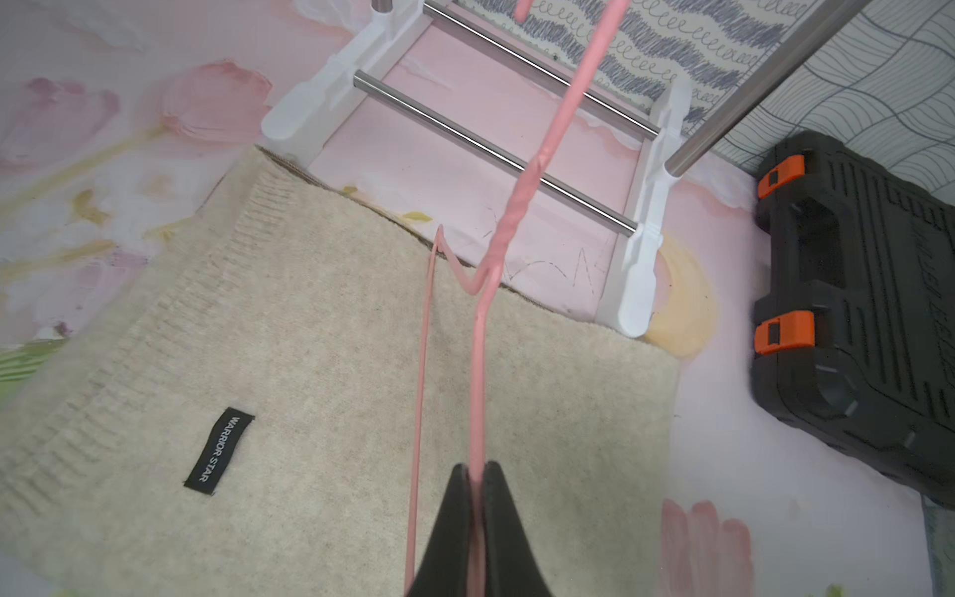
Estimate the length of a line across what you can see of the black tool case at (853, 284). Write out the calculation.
Real size ≈ 35.9 cm
Opposite edges: (853, 152), (853, 455)
Size in the image = 455 − 152 = 303 px
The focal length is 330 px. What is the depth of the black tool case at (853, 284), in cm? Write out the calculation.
Depth = focal length × real size ÷ size in the image = 330 × 35.9 ÷ 303 = 39.1 cm
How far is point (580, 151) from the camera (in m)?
0.444
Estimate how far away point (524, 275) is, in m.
0.358
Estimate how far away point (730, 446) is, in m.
0.339
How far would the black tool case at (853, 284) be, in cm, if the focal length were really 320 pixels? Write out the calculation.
Depth = focal length × real size ÷ size in the image = 320 × 35.9 ÷ 303 = 37.9 cm
